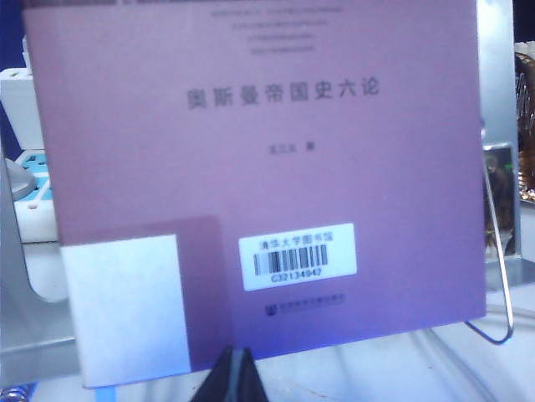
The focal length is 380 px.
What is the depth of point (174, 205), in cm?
11.9
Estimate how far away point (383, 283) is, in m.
0.13
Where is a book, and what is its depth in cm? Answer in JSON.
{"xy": [252, 167], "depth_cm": 12.1}
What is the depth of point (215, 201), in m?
0.12
